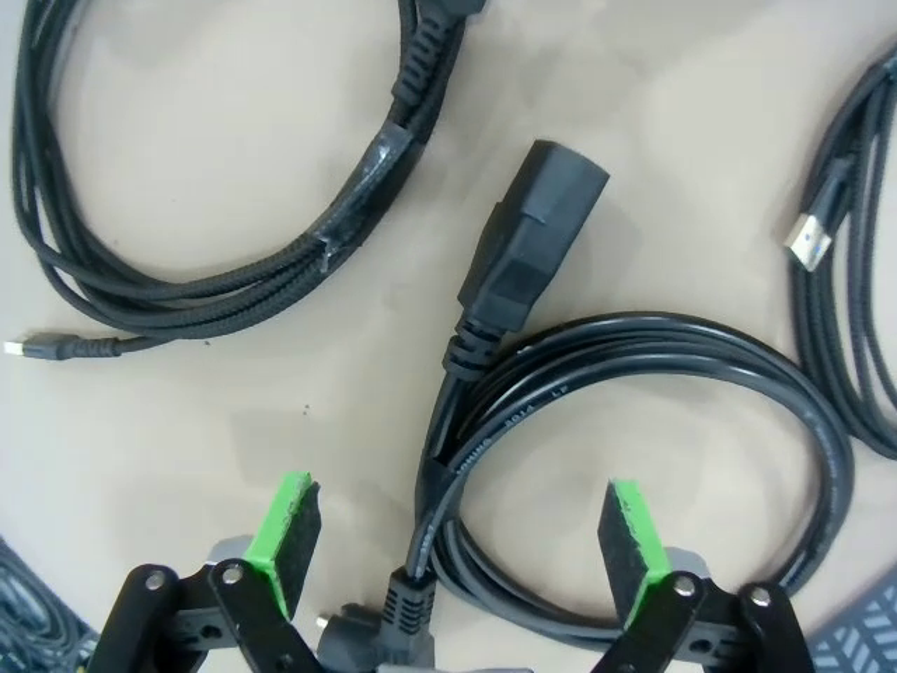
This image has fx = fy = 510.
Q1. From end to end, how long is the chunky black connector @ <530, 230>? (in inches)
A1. 1.8

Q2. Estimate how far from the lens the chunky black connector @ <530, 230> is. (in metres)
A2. 0.111

